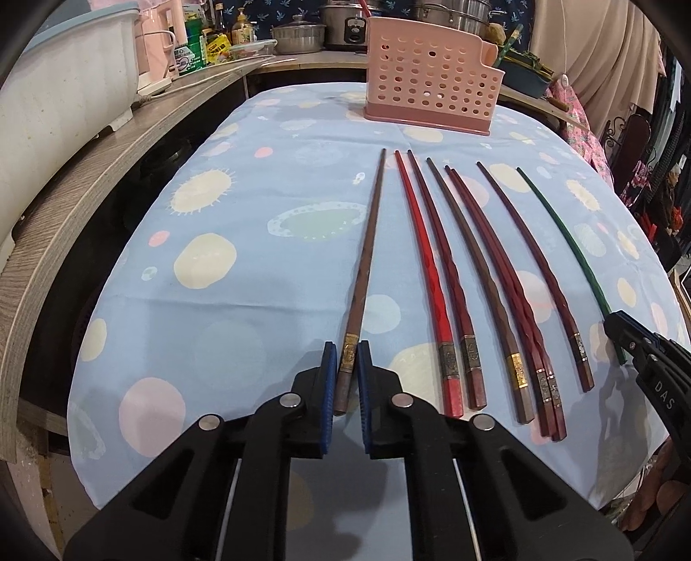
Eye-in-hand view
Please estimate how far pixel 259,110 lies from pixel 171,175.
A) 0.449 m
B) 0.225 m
B)
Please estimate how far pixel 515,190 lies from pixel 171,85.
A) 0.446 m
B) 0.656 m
B)
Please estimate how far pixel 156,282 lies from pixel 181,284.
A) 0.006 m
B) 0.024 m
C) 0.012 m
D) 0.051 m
B)
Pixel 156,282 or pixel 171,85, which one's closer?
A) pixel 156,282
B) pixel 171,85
A)
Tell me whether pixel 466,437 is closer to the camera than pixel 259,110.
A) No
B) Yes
B)
